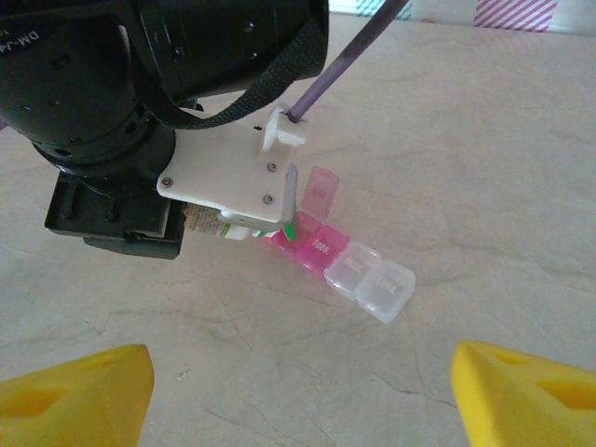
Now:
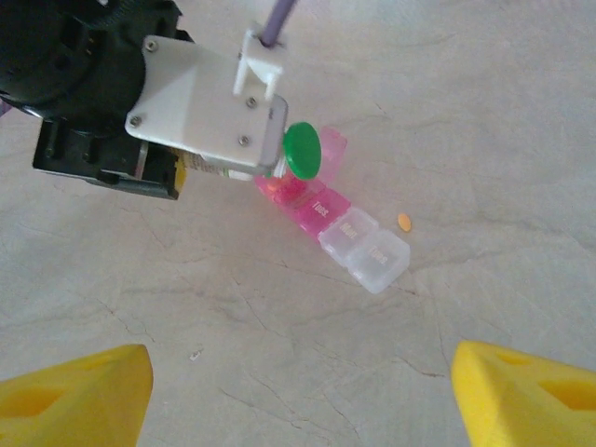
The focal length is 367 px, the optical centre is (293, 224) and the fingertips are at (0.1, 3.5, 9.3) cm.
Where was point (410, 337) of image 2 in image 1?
[387, 356]
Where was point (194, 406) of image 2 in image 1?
[179, 425]
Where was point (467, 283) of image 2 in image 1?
[439, 304]
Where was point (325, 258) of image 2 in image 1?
[309, 281]
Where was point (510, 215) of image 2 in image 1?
[479, 241]
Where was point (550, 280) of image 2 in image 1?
[515, 302]
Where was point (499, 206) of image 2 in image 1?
[469, 232]
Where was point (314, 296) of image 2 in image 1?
[297, 317]
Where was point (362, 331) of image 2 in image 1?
[343, 350]
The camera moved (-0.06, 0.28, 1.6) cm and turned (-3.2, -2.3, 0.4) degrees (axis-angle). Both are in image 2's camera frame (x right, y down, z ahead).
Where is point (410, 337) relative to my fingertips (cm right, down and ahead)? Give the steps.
Same point in image 1: (387, 356)
Lens distortion: small
Without the rotation = (387, 356) rotated by (3.2, 2.3, -0.4) degrees = (402, 334)
Parallax in x = 402 − 410 = -8 px, too small to triangulate
Depth by eye ≈ 23.6 cm
Right of the camera = (x − centre x) × depth / focal length = (410 − 293) × 23.6 / 367 = 7.5 cm
Down from the camera = (y − centre y) × depth / focal length = (337 − 224) × 23.6 / 367 = 7.3 cm
From the fingertips = (right, down, depth) − fingertips = (7.5, 7.3, 23.6) − (0.1, 3.5, 9.3) = (7.4, 3.8, 14.3) cm
Is that point where the fingertips would close? no
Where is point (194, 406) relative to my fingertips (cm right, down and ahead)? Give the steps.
Same point in image 1: (179, 425)
Lens distortion: small
Without the rotation = (179, 425) rotated by (3.2, 2.3, -0.4) degrees = (199, 398)
Parallax in y = 398 − 406 = -8 px, too small to triangulate
Depth by eye ≈ 24.1 cm
Right of the camera = (x − centre x) × depth / focal length = (194 − 293) × 24.1 / 367 = -6.5 cm
Down from the camera = (y − centre y) × depth / focal length = (406 − 224) × 24.1 / 367 = 12.0 cm
From the fingertips = (right, down, depth) − fingertips = (-6.5, 12.0, 24.1) − (0.1, 3.5, 9.3) = (-6.6, 8.5, 14.8) cm
Is that point where the fingertips would close? no
